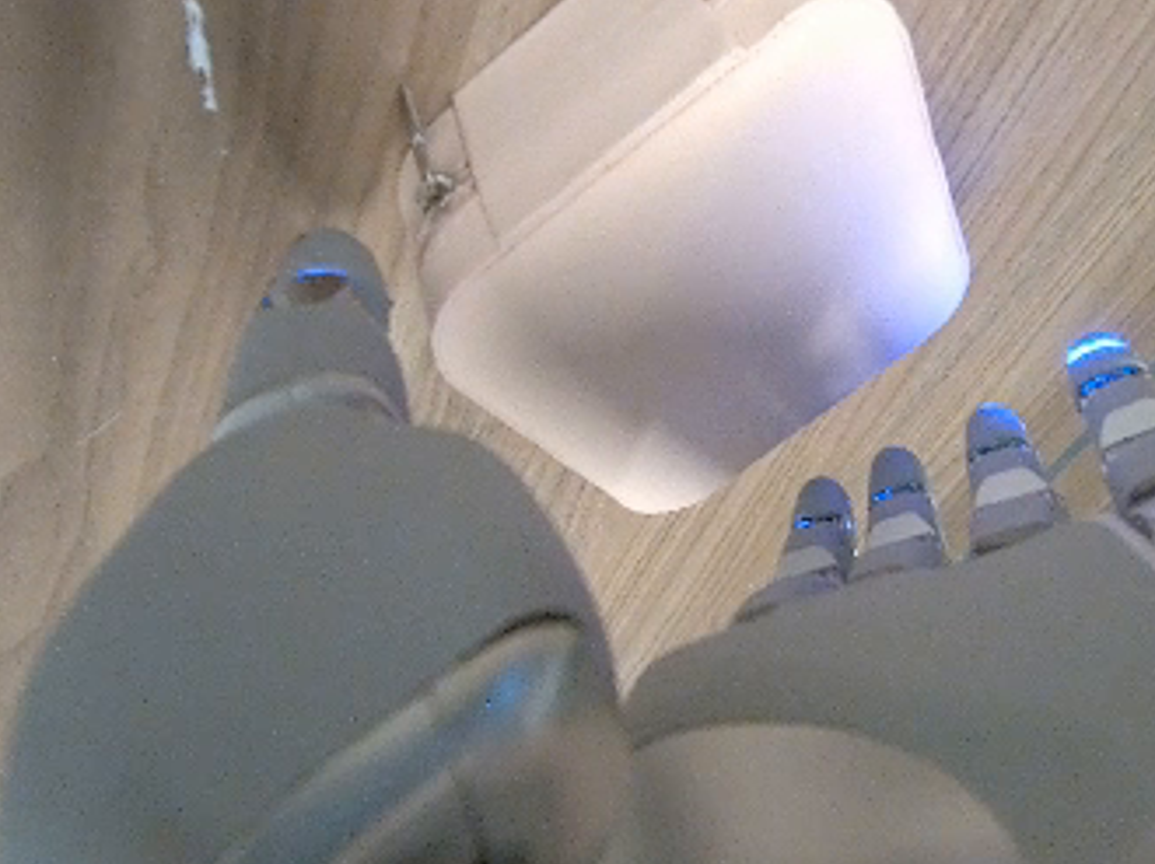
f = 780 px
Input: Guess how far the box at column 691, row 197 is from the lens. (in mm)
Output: 136 millimeters.
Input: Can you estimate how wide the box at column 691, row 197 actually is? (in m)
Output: 0.10 meters, roughly.
